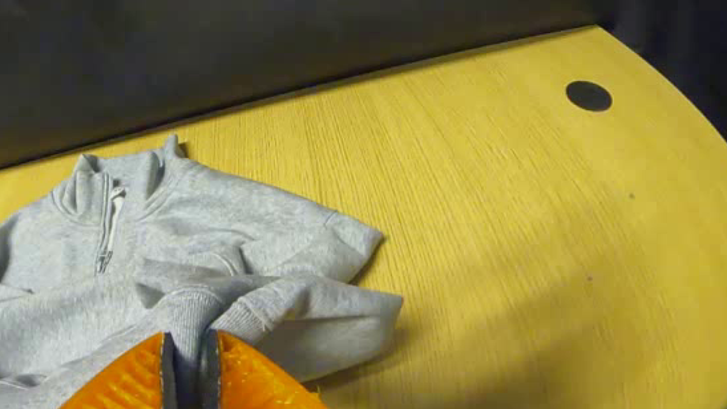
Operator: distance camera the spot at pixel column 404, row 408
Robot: 0.248 m
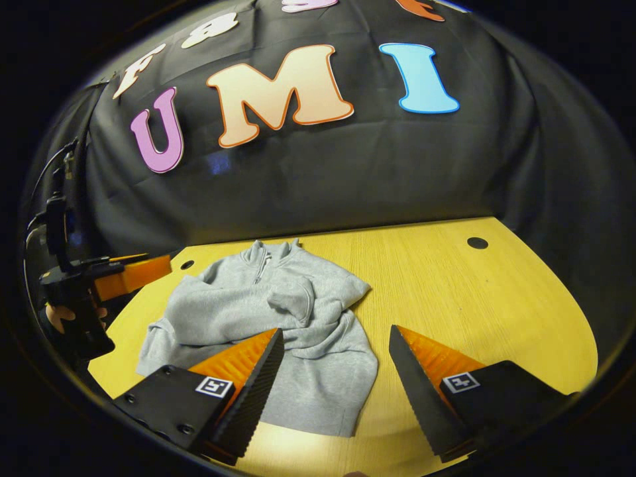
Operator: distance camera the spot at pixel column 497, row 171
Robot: 0.431 m
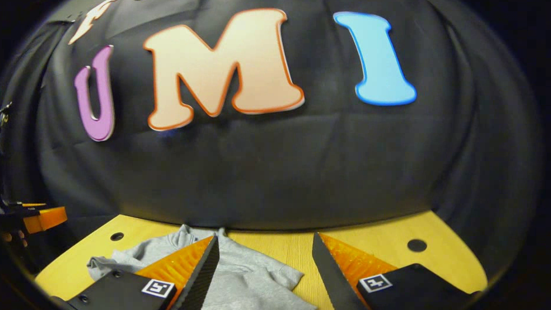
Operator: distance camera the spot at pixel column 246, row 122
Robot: 0.399 m
